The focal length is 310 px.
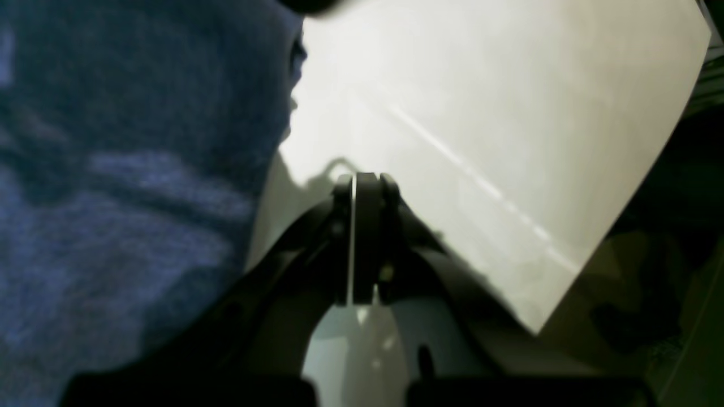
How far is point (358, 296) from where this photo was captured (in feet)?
0.321

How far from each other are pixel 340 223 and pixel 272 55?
0.087 meters

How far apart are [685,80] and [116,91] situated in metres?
0.372

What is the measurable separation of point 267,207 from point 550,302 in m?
0.180

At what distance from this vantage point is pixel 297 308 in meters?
0.075

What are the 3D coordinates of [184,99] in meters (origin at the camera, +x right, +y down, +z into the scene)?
(-0.073, -0.042, 0.121)

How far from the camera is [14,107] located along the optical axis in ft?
0.344

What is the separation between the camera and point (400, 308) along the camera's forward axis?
0.306ft

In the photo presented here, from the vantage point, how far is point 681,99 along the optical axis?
0.236m

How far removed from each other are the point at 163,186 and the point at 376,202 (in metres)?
0.089

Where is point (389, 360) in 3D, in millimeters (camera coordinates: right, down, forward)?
(11, 78, 156)

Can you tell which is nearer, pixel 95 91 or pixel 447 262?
pixel 447 262

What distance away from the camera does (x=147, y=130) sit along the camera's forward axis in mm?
118

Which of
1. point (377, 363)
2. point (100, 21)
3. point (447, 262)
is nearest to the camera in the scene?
point (447, 262)

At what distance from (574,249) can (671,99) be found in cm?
15.2

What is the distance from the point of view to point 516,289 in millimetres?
184

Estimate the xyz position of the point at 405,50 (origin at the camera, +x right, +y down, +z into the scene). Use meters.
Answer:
(0.019, -0.080, 0.157)

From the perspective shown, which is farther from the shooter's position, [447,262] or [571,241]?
[571,241]

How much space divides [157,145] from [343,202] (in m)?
0.082

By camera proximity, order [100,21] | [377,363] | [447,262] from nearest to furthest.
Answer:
1. [447,262]
2. [100,21]
3. [377,363]

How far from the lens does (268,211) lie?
136 millimetres

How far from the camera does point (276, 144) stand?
0.449 ft
